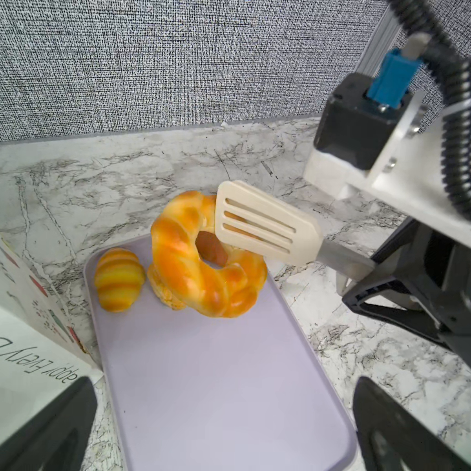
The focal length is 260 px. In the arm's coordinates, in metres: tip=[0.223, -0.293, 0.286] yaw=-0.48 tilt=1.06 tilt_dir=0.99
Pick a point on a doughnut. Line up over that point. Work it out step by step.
Doughnut: pixel (187, 265)
Going straight down, the gripper lands at: (180, 417)
Error right in the image: about -0.011 m, after correcting for the viewing angle (in raw pixels, the point is right of the landing spot)
Error up in the image: about 0.082 m
Image right, in the arm's axes = (cos(yaw), sin(yaw)) = (cos(-0.48), sin(-0.48)) = (0.887, -0.462)
Image up, in the arm's axes = (-sin(yaw), cos(yaw)) = (0.462, 0.887)
Move = error right * image right + error up * image up = -0.011 * (0.887, -0.462) + 0.082 * (0.462, 0.887) = (0.028, 0.078) m
New position = tip + move = (0.223, -0.293) + (0.028, 0.078) = (0.251, -0.215) m
Length of the move = sqrt(0.028^2 + 0.078^2) = 0.083 m
Lined up before the move (within 0.02 m)? 0.083 >= 0.02, so no
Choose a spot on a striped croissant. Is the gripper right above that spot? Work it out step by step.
Striped croissant: pixel (117, 279)
Going straight down, the gripper lands at: (180, 417)
Error right in the image: about -0.097 m
Error up in the image: about 0.147 m
Image right, in the arm's axes = (cos(yaw), sin(yaw)) = (cos(-0.48), sin(-0.48)) = (0.887, -0.462)
Image up, in the arm's axes = (-sin(yaw), cos(yaw)) = (0.462, 0.887)
Move = error right * image right + error up * image up = -0.097 * (0.887, -0.462) + 0.147 * (0.462, 0.887) = (-0.018, 0.175) m
New position = tip + move = (0.223, -0.293) + (-0.018, 0.175) = (0.205, -0.118) m
Length of the move = sqrt((-0.018)^2 + 0.175^2) = 0.176 m
Lined up (within 0.02 m)? 0.176 >= 0.02, so no
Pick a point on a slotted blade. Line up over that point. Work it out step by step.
Slotted blade: pixel (265, 228)
Going straight down, the gripper lands at: (180, 417)
Error right in the image: about 0.049 m
Error up in the image: about 0.114 m
Image right, in the arm's axes = (cos(yaw), sin(yaw)) = (cos(-0.48), sin(-0.48)) = (0.887, -0.462)
Image up, in the arm's axes = (-sin(yaw), cos(yaw)) = (0.462, 0.887)
Move = error right * image right + error up * image up = 0.049 * (0.887, -0.462) + 0.114 * (0.462, 0.887) = (0.096, 0.078) m
New position = tip + move = (0.223, -0.293) + (0.096, 0.078) = (0.319, -0.215) m
Length of the move = sqrt(0.096^2 + 0.078^2) = 0.124 m
Lined up before the move (within 0.02 m)? 0.124 >= 0.02, so no
